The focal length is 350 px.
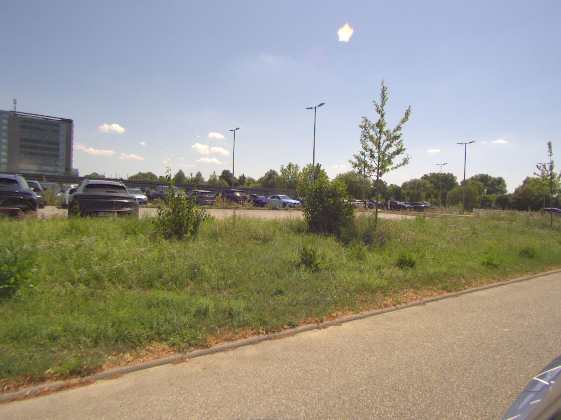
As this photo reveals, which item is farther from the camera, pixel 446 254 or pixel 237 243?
pixel 446 254

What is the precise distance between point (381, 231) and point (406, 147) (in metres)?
2.88

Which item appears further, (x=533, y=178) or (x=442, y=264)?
(x=533, y=178)

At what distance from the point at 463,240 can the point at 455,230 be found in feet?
8.64

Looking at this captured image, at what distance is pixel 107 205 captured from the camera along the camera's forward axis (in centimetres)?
973

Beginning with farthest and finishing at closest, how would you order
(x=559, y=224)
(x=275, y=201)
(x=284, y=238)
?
(x=275, y=201) > (x=559, y=224) > (x=284, y=238)

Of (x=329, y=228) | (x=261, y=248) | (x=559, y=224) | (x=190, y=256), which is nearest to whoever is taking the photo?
(x=190, y=256)

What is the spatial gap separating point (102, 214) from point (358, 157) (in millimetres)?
7885

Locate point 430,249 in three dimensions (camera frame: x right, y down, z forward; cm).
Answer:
(405, 104, 967)

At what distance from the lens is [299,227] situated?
34.3ft

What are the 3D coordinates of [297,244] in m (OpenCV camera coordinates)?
(0.35, 0.71, 7.45)

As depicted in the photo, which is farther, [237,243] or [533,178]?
[533,178]

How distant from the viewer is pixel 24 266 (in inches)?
170

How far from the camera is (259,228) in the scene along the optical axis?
363 inches

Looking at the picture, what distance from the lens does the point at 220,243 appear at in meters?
7.82

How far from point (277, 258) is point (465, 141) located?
5347 cm

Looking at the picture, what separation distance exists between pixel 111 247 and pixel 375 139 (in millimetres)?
8430

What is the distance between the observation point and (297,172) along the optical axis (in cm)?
7288

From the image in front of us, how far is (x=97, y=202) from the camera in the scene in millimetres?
9616

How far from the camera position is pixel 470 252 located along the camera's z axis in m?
9.93

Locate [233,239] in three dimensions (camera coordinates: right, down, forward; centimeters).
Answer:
(-114, 68, 840)

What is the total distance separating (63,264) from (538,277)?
373 inches

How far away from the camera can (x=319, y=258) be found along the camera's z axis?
7.03 m
